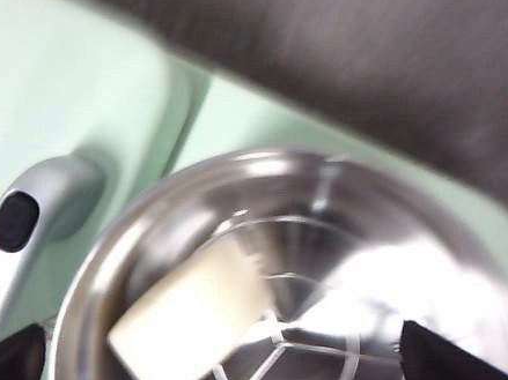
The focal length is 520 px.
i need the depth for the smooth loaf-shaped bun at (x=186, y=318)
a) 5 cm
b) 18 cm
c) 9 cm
b
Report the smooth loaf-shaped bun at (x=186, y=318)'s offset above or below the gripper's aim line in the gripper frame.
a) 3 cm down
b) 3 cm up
a
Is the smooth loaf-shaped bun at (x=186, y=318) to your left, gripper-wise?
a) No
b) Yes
b
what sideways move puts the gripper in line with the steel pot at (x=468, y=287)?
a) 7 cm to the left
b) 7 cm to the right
b
